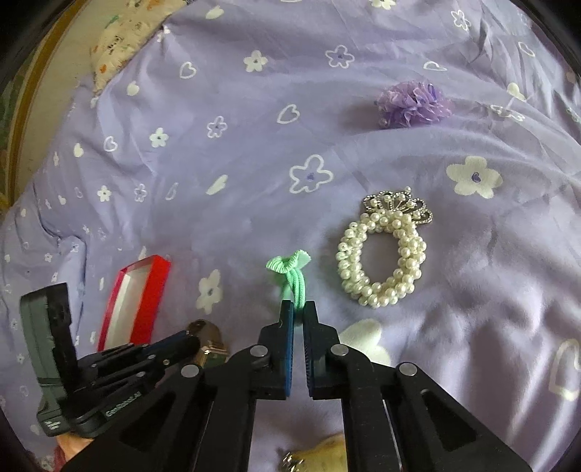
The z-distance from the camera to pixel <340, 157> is 194 millimetres.
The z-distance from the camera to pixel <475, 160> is 121 millimetres.
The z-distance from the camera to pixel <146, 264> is 303 millimetres.
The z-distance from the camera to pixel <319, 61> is 262 millimetres.
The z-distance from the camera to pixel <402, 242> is 121 millimetres.
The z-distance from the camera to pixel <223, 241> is 221 millimetres.
